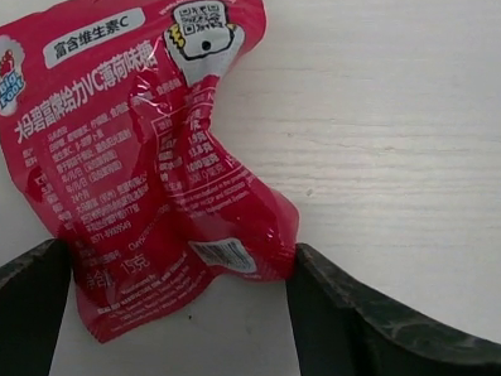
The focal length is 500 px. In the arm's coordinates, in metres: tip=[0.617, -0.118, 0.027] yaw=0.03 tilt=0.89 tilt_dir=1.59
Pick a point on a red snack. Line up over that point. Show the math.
Red snack: at (100, 82)
Spot straight below the gripper: (175, 253)
Offset right in the image ≈ -0.018 m
Offset up in the image ≈ 0.046 m
Image right, in the arm's axes = (cos(yaw), sin(yaw)) = (cos(0.03), sin(0.03)) = (1.000, 0.030)
Image up, in the arm's axes = (-sin(yaw), cos(yaw)) = (-0.030, 1.000)
Move = offset right * image right + offset up * image up = -0.018 * (1.000, 0.030) + 0.046 * (-0.030, 1.000) = (-0.019, 0.045) m
Target = tip + move = (0.617, -0.118) + (-0.019, 0.045) = (0.598, -0.073) m
Distance to move = sqrt((-0.019)^2 + 0.045^2) = 0.049 m
Lined up to begin with (within 0.02 m)? 0.049 >= 0.02, so no
